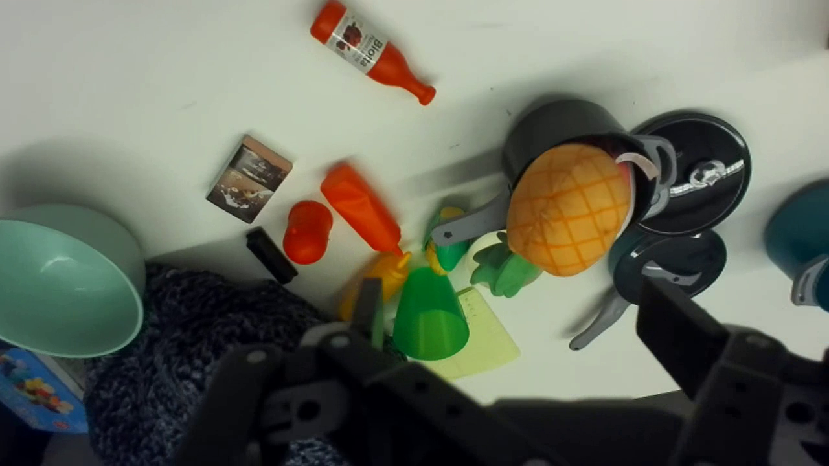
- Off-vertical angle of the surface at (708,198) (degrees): 81
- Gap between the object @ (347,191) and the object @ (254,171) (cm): 3.2
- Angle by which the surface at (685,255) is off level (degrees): 4
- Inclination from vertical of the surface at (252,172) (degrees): 87
